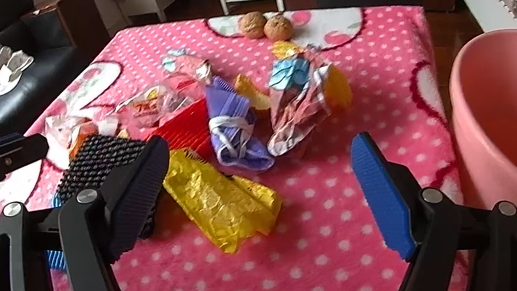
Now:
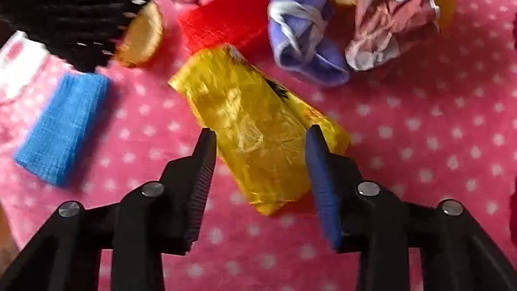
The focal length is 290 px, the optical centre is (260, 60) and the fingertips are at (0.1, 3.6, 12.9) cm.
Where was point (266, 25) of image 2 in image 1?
[209, 135]
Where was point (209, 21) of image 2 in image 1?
[167, 135]
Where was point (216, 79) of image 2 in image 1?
[182, 167]
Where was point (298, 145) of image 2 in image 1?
[245, 202]
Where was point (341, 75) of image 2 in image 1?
[268, 162]
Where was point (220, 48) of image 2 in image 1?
[180, 150]
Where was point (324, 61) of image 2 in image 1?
[253, 154]
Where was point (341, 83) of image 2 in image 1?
[269, 167]
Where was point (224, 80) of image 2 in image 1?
[187, 168]
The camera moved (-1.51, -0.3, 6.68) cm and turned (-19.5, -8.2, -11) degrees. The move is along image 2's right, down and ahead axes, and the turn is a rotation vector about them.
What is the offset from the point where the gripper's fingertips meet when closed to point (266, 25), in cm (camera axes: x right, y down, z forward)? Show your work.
In image 1: (209, 135)
Lens distortion: too large to triangulate
Depth by eye ≈ 18.4 cm
Right of the camera = (x − centre x) × depth / focal length = (266 − 260) × 18.4 / 290 = 0.4 cm
Down from the camera = (y − centre y) × depth / focal length = (25 − 60) × 18.4 / 290 = -2.2 cm
From the fingertips = (right, down, depth) − fingertips = (0.4, -2.2, 18.4) − (0.1, 3.6, 12.9) = (0.3, -5.8, 5.5) cm
Is that point where the fingertips would close? no
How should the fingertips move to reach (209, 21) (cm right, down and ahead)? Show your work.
In image 1: (167, 135)
Lens distortion: small
With the camera's turn undone = (167, 135) rotated by (19.5, 8.2, 11) degrees = (210, 20)
Parallax in x = 210 − 209 = 1 px, too small to triangulate
Depth by eye ≈ 19.5 cm
Right of the camera = (x − centre x) × depth / focal length = (209 − 260) × 19.5 / 290 = -3.4 cm
Down from the camera = (y − centre y) × depth / focal length = (21 − 60) × 19.5 / 290 = -2.6 cm
From the fingertips = (right, down, depth) − fingertips = (-3.4, -2.6, 19.5) − (0.1, 3.6, 12.9) = (-3.5, -6.2, 6.6) cm
Is that point where the fingertips would close? no
